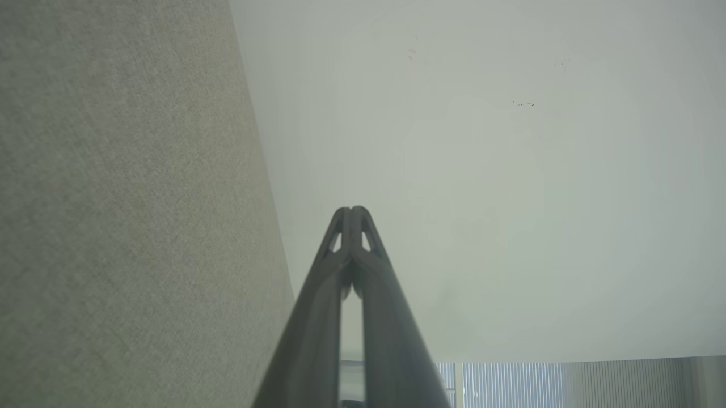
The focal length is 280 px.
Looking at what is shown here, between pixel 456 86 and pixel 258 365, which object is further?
pixel 456 86

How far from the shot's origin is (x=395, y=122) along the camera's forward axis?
23.28 inches

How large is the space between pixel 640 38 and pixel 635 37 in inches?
0.42

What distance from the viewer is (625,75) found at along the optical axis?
52.3 cm

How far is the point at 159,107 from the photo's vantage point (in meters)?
0.177

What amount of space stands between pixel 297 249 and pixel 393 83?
0.530m

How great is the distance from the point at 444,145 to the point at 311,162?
307mm

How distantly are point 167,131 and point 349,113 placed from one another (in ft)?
1.419

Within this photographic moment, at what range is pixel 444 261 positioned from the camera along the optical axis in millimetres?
822

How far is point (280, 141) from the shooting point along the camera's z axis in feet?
2.048

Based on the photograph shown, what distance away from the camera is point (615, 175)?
2.078 ft

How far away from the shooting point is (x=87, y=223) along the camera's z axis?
0.432ft

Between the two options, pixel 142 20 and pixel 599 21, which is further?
pixel 599 21

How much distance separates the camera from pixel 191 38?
0.686 feet

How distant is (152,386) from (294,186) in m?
0.539

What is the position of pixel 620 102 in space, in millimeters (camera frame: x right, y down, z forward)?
(537, -193, 551)

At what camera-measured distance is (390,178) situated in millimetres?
670

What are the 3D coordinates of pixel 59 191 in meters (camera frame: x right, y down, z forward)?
(-0.137, -0.001, 0.118)

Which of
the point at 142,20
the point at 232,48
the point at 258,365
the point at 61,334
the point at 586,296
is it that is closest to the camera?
the point at 61,334

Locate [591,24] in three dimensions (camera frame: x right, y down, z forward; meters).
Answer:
(0.418, -0.311, 0.480)

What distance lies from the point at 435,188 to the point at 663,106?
491 millimetres

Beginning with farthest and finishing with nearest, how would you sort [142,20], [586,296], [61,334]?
1. [586,296]
2. [142,20]
3. [61,334]
